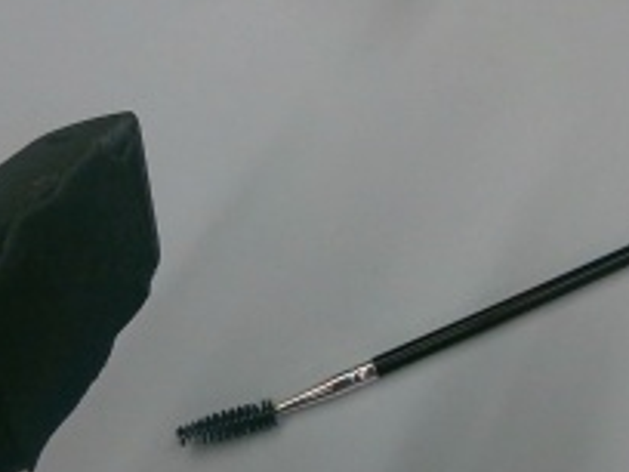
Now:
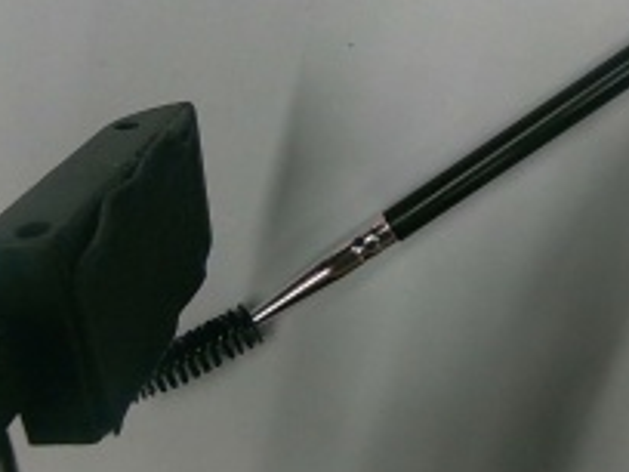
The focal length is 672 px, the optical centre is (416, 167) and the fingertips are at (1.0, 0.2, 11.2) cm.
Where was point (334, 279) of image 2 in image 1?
[333, 394]
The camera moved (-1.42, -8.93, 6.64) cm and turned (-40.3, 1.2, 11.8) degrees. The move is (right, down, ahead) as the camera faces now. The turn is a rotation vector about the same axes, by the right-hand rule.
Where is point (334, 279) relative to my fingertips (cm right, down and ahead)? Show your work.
In image 1: (333, 394)
Lens distortion: small
Without the rotation = (333, 394) rotated by (40.3, -1.2, -11.8) degrees = (315, -81)
Shift in y = -81 - 279 = -360 px
Pixels from centre = -81 - 167 = -248 px
Depth = (focal length * move down - pixels from centre * move ahead) / shift = (672 * (-8.93) - (-248) * 6.64) / (-360) = (-6000.96 - (-1646.72)) / (-360) = -4354.24 / (-360) = 12.1 cm
Right of the camera = (x - centre x) * depth / focal length = (334 - 416) * 12.1 / 672 = -1.5 cm
Down from the camera = (y - centre y) * depth / focal length = (279 - 167) * 12.1 / 672 = 2.0 cm
Offset = (right, down, depth) - fingertips = (-1.5, 2.0, 12.1) - (1.0, 0.2, 11.2) = (-2.5, 1.8, 0.9) cm
Between the fingers? no
